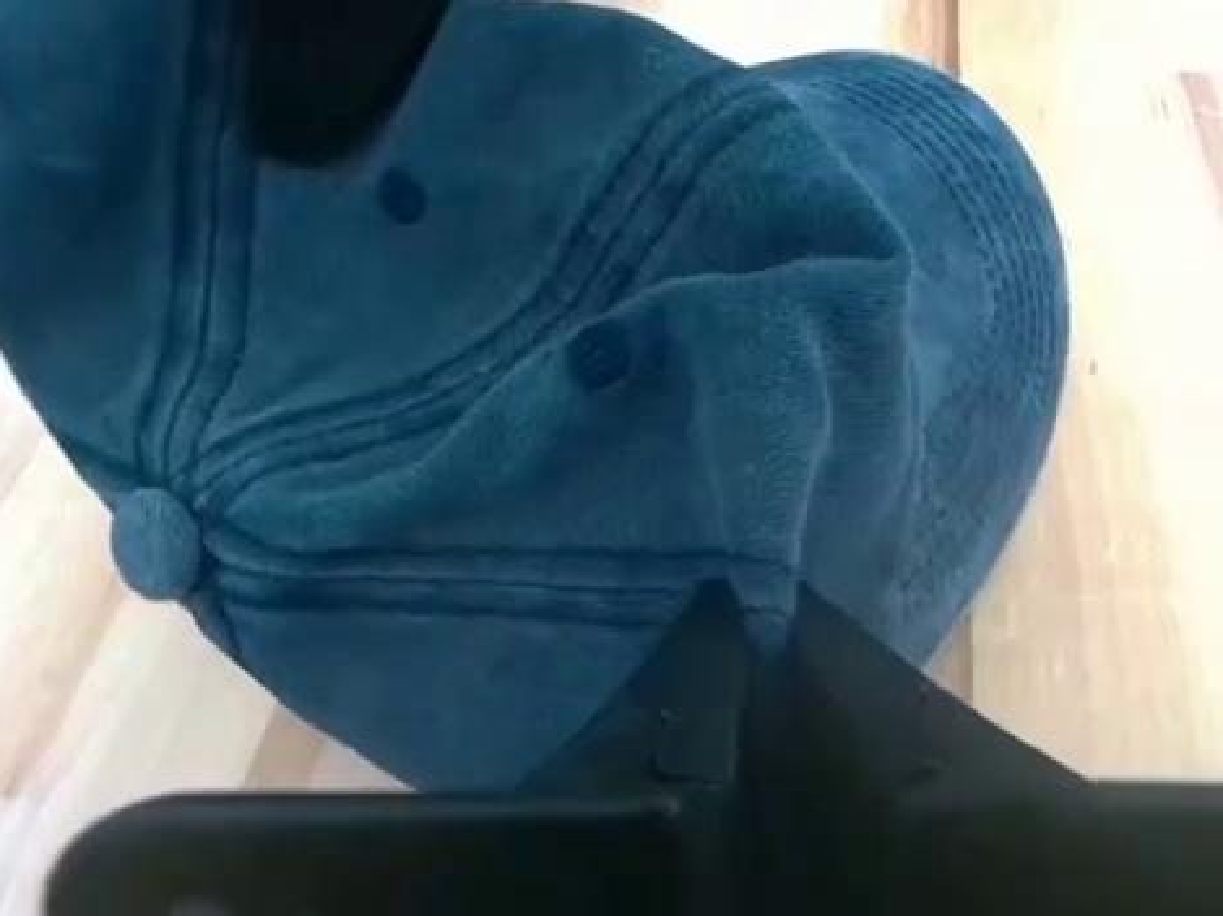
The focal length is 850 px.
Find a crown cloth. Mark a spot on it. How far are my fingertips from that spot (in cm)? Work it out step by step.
Where the fingertips would meet: at (756, 618), depth ≈ 10.9 cm
Crown cloth: at (748, 579), depth ≈ 10.3 cm
Ahead = object depth − fingertip depth = 10.3 − 10.9 = -0.6 cm
Right of the fingertips ≈ -0.2 cm
Down from the fingertips ≈ -0.6 cm
Distance = √(ahead² + right² + down²) = √((-0.6)² + (-0.2)² + (-0.6)²) = 0.9 cm
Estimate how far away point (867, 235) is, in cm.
10.5
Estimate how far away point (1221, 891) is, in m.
0.036
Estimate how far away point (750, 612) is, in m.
0.096
